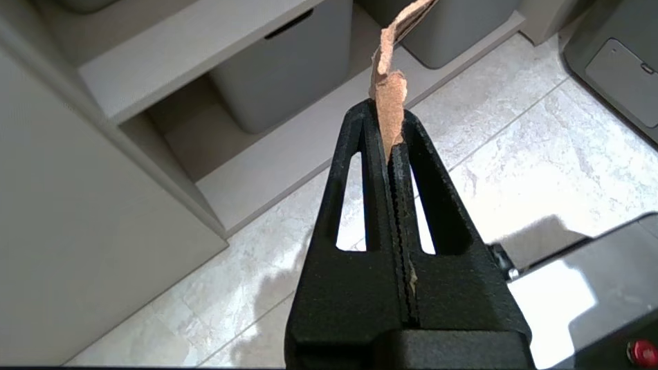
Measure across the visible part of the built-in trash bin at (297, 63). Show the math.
Physical size ~ 23.3 cm
Edges: (227, 107), (350, 31)
Size in the image = sqrt((350 - 227)**2 + (107 - 31)**2) = 145 px
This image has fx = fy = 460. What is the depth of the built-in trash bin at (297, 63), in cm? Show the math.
Distance from the camera = focal length * physical size / size in the image = 460 * 23.3 / 145 = 73.9 cm
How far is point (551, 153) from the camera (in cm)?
85.3
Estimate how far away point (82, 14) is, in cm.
45.0
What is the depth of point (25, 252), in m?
0.441
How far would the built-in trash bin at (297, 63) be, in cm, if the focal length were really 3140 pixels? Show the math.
Distance from the camera = focal length * physical size / size in the image = 3140 * 23.3 / 145 = 504.6 cm
